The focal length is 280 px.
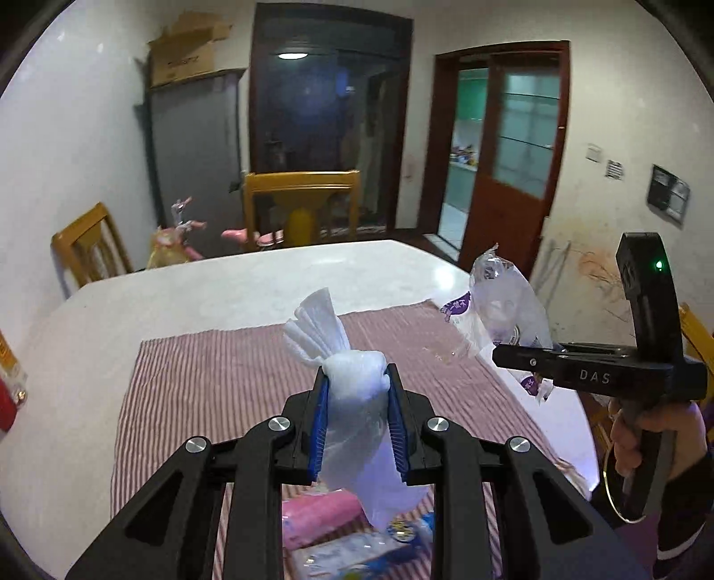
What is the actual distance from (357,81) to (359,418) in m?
3.00

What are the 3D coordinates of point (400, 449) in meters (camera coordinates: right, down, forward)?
(0.014, 0.048, 0.079)

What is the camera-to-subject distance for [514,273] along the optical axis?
0.17 m

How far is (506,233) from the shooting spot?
1862 millimetres

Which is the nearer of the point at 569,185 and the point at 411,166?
the point at 569,185

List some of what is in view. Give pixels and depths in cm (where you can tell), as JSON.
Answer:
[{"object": "wrapper", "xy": [503, 307], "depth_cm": 17.4}, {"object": "white table", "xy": [231, 281], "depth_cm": 61.3}, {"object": "pink packet", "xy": [316, 518], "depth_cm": 19.8}, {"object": "striped cloth", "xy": [214, 370], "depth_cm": 39.2}, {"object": "printed packet", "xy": [358, 553]}, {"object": "knotted white plastic bag", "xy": [351, 374], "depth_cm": 11.4}]

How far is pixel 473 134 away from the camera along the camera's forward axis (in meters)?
2.78

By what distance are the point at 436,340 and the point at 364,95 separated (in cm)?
279.1

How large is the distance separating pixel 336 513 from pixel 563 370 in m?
0.23

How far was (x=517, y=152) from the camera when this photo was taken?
5.622 feet

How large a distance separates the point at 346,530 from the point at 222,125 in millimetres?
1922

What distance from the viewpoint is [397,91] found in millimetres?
2157

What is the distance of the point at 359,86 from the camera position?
2.15m

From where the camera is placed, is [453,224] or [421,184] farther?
[453,224]

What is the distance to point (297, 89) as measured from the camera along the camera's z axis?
6.505ft

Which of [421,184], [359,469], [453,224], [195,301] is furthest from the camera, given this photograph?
[453,224]

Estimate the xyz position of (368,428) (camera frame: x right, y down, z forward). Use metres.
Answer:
(0.006, 0.058, 0.117)

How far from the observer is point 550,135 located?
1346mm
